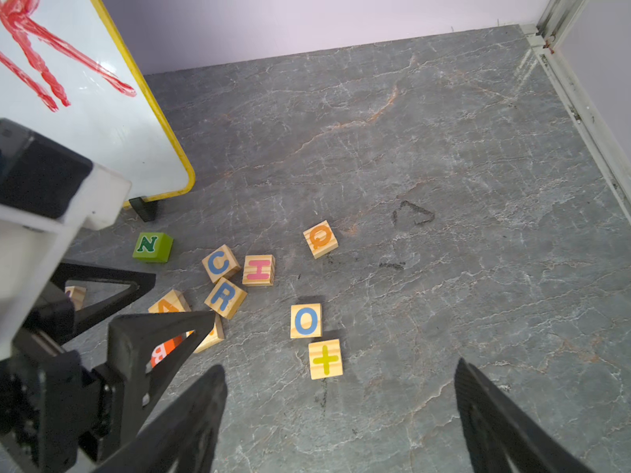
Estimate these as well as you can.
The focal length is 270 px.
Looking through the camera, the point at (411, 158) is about 13.1 inches away.
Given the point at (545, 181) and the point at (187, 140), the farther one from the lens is the point at (187, 140).
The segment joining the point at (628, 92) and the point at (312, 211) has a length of 18.0 inches.
